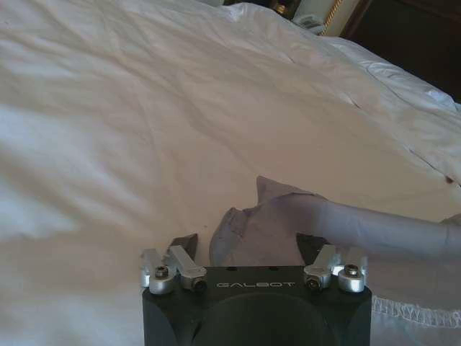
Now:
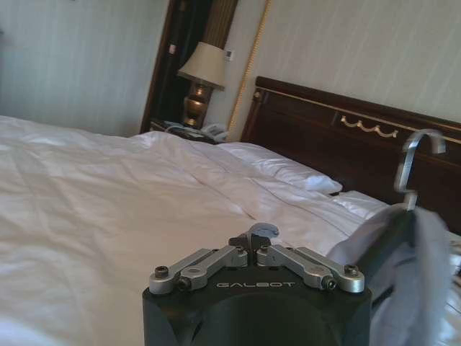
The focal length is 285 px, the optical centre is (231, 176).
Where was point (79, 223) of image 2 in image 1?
[155, 60]
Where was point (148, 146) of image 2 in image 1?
[235, 20]
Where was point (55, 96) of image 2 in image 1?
out of view
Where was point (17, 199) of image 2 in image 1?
[80, 15]
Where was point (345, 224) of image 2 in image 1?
out of view
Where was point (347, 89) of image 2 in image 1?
out of view
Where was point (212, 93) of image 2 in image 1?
out of view
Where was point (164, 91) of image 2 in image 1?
out of view
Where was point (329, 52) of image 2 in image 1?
out of view
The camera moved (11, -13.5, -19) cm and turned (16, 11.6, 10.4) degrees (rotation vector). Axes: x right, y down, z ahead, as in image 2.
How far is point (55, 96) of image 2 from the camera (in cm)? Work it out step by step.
Same point in image 1: out of view, so can't triangulate
Depth by eye ≈ 296.4 cm
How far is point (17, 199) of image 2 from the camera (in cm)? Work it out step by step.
Same point in image 1: (80, 15)
Lens distortion: small
Without the rotation = (80, 15) rotated by (-16, -11.6, -10.4) degrees = (-4, 127)
Disparity in y = 127 - 199 = -72 px
Pixels from centre = 127 - 176 = -49 px
Depth = (focal length · move down - pixels from centre · move ahead) / disparity = (285 · (-13.5) - (-49) · (-19)) / (-72) = (-3847.5 - 931) / (-72) = -4778.5 / (-72) = 66.4 cm
